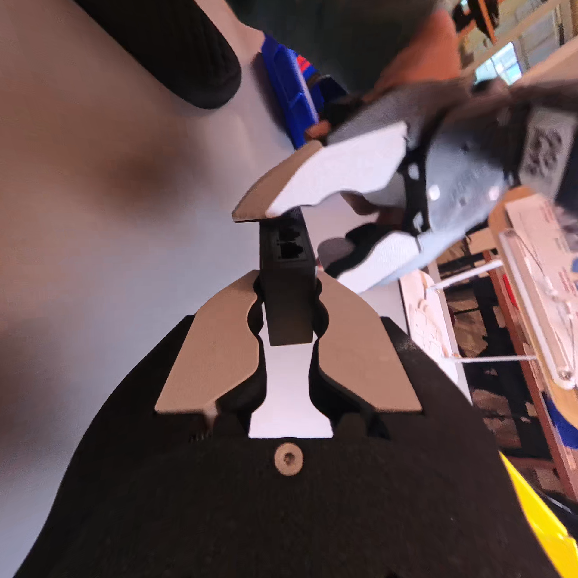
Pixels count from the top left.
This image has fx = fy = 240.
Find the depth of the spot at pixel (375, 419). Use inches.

~2.5 in

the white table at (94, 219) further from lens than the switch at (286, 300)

yes

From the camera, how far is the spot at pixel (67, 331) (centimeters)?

~13.9 cm

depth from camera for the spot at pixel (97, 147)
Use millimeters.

~177 mm

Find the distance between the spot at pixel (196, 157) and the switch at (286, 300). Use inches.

~7.9 in

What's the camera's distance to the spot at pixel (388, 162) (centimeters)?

~12.1 cm

